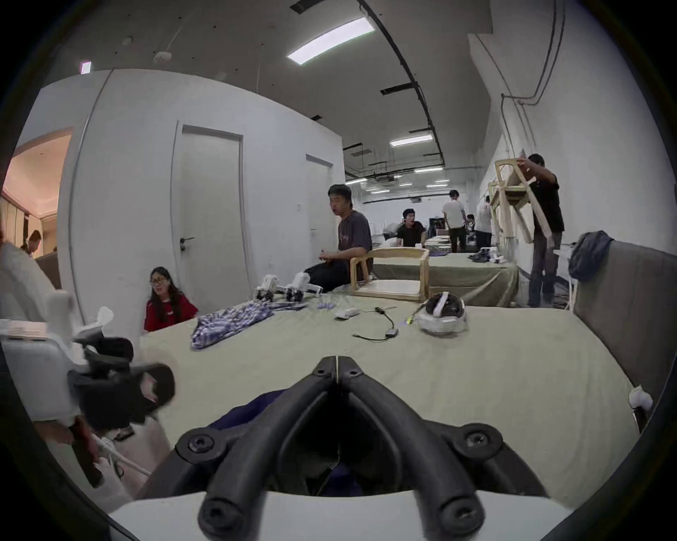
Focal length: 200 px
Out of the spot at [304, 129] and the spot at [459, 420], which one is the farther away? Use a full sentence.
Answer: As for the spot at [304, 129] and the spot at [459, 420], the farther away is the spot at [304, 129].
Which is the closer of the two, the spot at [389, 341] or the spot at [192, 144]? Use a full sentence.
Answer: Comparing the spot at [389, 341] with the spot at [192, 144], the nearer to the camera is the spot at [389, 341].
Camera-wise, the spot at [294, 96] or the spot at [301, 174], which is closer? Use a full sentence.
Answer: Between the spot at [294, 96] and the spot at [301, 174], the one more in the foreground is the spot at [301, 174].
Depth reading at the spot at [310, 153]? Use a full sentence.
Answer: The spot at [310, 153] sits 3.04 m from the camera.
